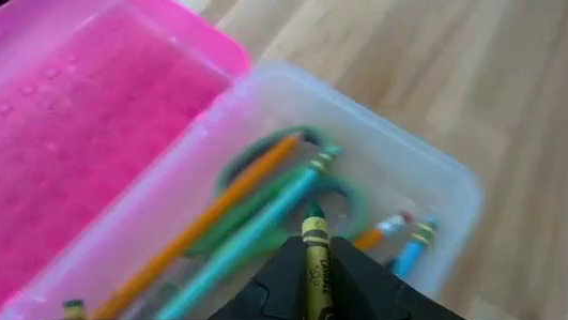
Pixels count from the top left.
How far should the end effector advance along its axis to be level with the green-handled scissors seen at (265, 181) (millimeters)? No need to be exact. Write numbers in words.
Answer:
ninety-one millimetres
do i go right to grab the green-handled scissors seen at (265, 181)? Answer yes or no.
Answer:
no
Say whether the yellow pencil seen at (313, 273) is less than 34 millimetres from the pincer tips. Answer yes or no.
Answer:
yes
